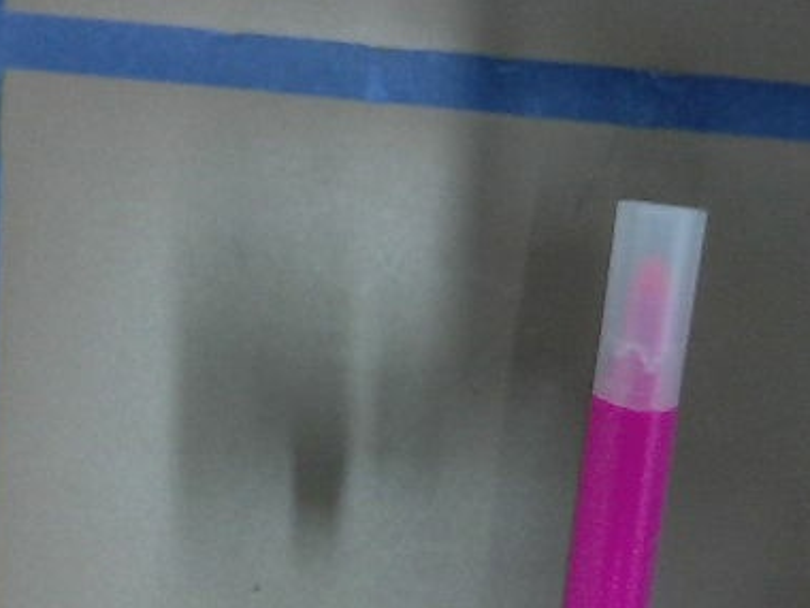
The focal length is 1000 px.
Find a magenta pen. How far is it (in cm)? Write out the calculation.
Location: (619, 602)
Edges: (577, 504), (662, 516)
Span in pixels = √((662 - 577)² + (516 - 504)²) = 86 px
True span ≈ 1.6 cm
Depth = focal length × true span / span in pixels = 1000 × 1.6 / 86 = 18.6 cm
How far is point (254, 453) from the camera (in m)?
0.192
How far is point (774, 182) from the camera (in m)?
0.180
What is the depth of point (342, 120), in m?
0.180
